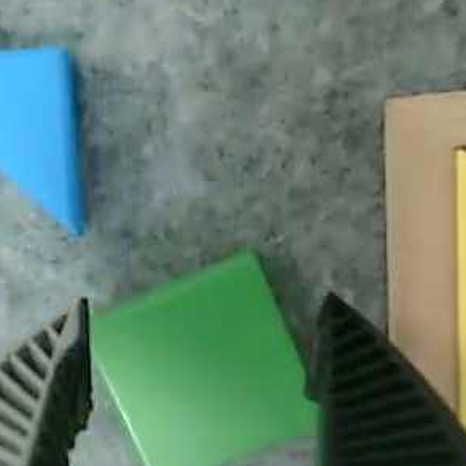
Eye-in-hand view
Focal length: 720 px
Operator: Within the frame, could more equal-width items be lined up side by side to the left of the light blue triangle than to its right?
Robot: no
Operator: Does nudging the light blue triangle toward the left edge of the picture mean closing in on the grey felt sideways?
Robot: no
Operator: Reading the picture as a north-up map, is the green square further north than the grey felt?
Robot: no
